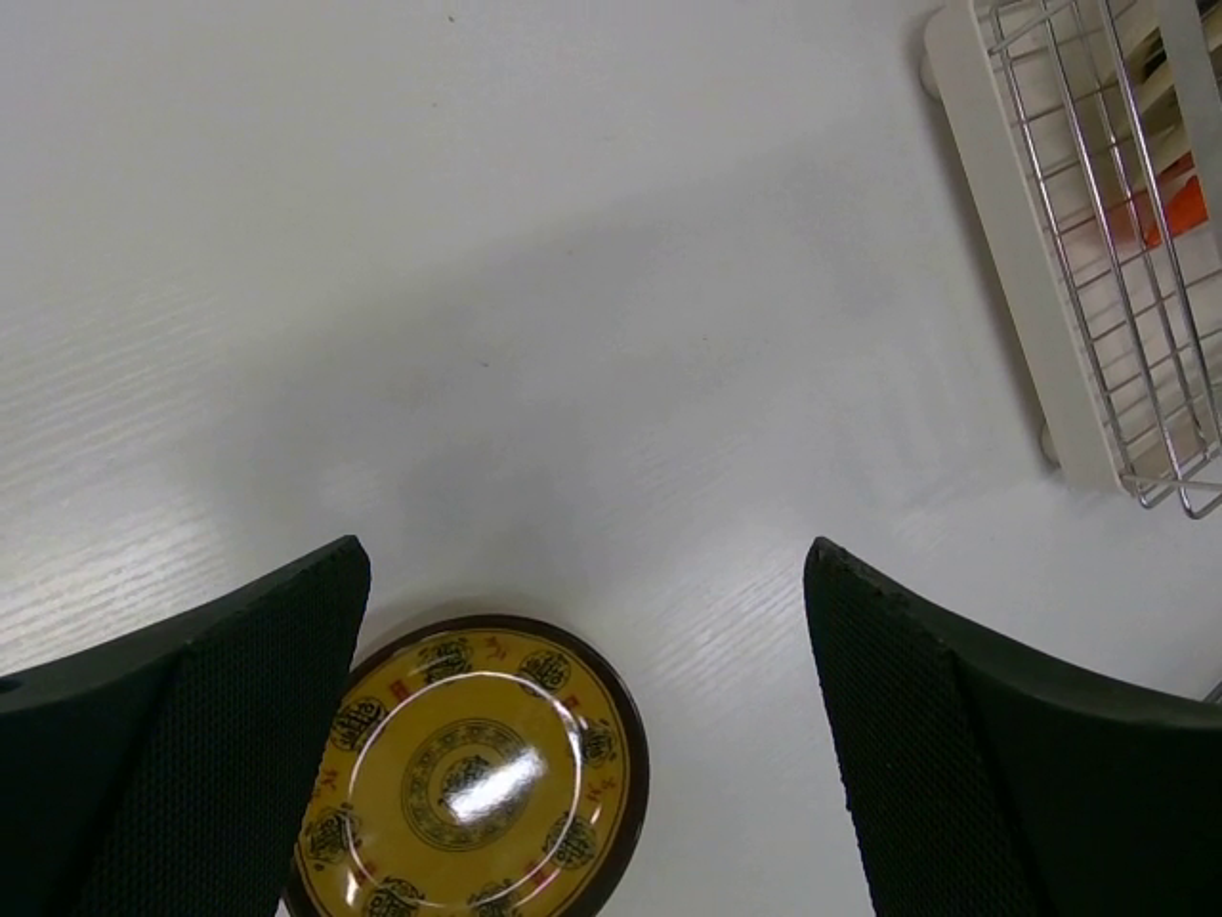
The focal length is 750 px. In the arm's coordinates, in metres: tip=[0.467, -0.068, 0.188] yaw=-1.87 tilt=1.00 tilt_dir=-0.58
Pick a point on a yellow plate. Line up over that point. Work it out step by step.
Yellow plate: at (482, 791)
Where the gripper would land: (434, 528)
Gap right in the image ~ 0.022 m
Gap up in the image ~ -0.108 m
Image right, in the arm's axes = (cos(yaw), sin(yaw)) = (cos(-1.87), sin(-1.87)) = (-0.295, -0.956)
Image up, in the arm's axes = (-sin(yaw), cos(yaw)) = (0.956, -0.295)
Move = gap right * image right + gap up * image up = 0.022 * (-0.295, -0.956) + (-0.108) * (0.956, -0.295) = (-0.110, 0.011) m
Target = tip + move = (0.467, -0.068) + (-0.110, 0.011) = (0.357, -0.057) m
Length of the move = sqrt((-0.110)**2 + 0.011**2) = 0.111 m
Lined up already (within 0.02 m)? 0.111 >= 0.02, so no
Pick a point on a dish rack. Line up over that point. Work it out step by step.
Dish rack: at (1028, 85)
Where the gripper would land: (434, 528)
Gap right in the image ~ 0.308 m
Gap up in the image ~ 0.241 m
Image right, in the arm's axes = (cos(yaw), sin(yaw)) = (cos(-1.87), sin(-1.87)) = (-0.295, -0.956)
Image up, in the arm's axes = (-sin(yaw), cos(yaw)) = (0.956, -0.295)
Move = gap right * image right + gap up * image up = 0.308 * (-0.295, -0.956) + 0.241 * (0.956, -0.295) = (0.140, -0.366) m
Target = tip + move = (0.467, -0.068) + (0.140, -0.366) = (0.607, -0.434) m
Length of the move = sqrt(0.140**2 + (-0.366)**2) = 0.392 m
Lined up already (within 0.02 m)? 0.392 >= 0.02, so no
